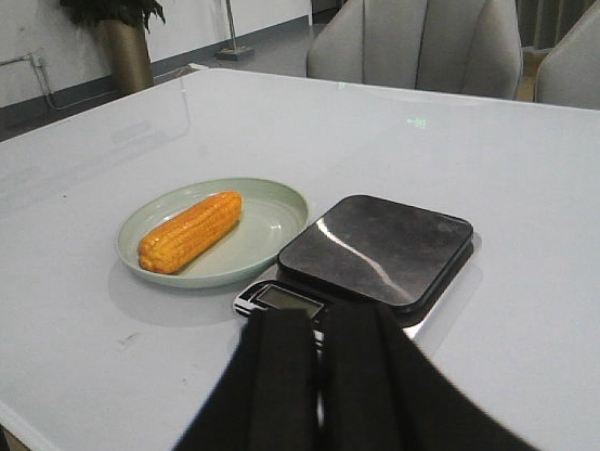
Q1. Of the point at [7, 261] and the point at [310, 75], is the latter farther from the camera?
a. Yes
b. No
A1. a. Yes

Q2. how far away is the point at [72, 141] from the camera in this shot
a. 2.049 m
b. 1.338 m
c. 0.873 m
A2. c. 0.873 m

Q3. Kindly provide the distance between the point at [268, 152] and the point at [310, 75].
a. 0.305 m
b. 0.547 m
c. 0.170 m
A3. b. 0.547 m

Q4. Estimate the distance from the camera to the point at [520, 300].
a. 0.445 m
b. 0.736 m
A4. a. 0.445 m

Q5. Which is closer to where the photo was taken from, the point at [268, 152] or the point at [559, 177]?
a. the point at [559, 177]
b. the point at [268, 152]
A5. a. the point at [559, 177]

